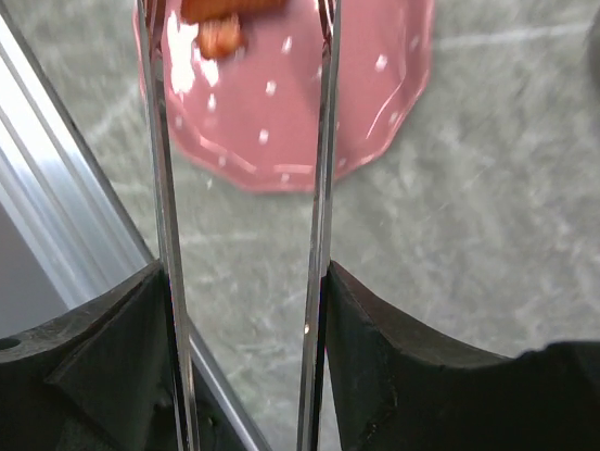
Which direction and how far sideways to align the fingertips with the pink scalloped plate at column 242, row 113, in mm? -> left 9mm
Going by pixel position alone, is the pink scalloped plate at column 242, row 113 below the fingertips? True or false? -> false
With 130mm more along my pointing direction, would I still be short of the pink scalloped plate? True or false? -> true
